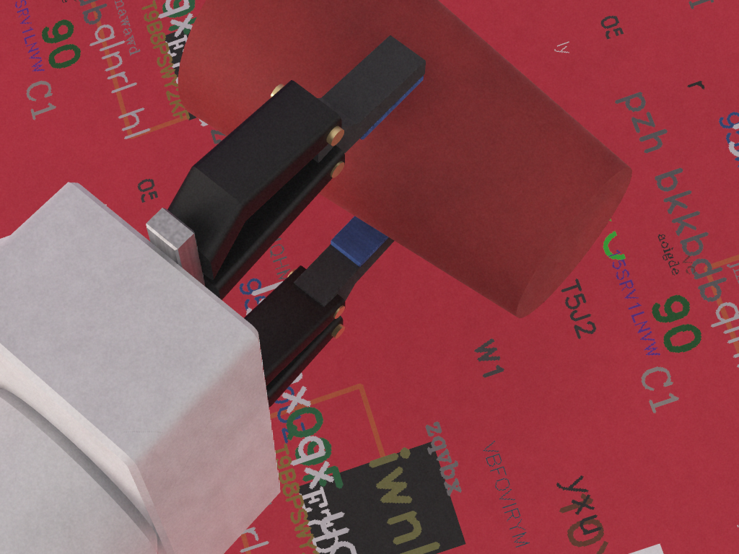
Checking: how far is the cup @ column 439, row 151 from my camera right now?
1) 0.716 meters
2) 1.398 meters
3) 0.188 meters
4) 0.367 meters
Answer:
4)
Work out whether the spot at column 726, row 246 or the spot at column 235, row 500 is the more distant one.
1) the spot at column 235, row 500
2) the spot at column 726, row 246
Answer:
2)
How far does the camera sit from the spot at column 362, row 52?
1) 0.373 meters
2) 3.003 meters
3) 1.498 meters
4) 0.747 meters
Answer:
1)
I need the depth offset of the spot at column 129, row 28 relative to the spot at column 109, row 449, please.
1) 0.435 meters
2) 0.248 meters
Answer:
2)
Estimate how far from the lens the spot at column 302, row 216 is.
1) 0.518 meters
2) 0.769 meters
Answer:
1)
The spot at column 235, row 500 and the spot at column 362, row 52: distance?
1) 0.014 meters
2) 0.059 meters
3) 0.029 meters
4) 0.121 meters
Answer:
4)
